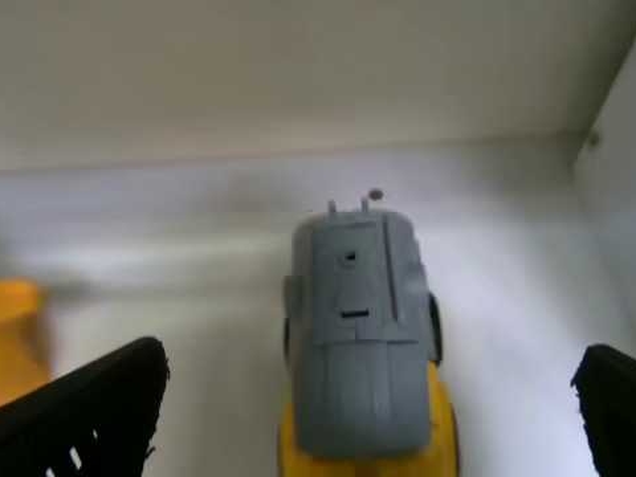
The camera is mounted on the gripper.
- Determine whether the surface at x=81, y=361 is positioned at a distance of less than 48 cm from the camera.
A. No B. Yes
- B.
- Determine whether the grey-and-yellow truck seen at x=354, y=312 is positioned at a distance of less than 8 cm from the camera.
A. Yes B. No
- B.
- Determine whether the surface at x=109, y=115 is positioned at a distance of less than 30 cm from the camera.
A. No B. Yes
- B.
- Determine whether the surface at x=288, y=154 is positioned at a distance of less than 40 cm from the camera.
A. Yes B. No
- A.
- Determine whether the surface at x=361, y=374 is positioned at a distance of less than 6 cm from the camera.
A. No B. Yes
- A.
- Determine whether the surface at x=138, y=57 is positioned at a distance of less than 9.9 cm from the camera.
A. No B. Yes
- A.
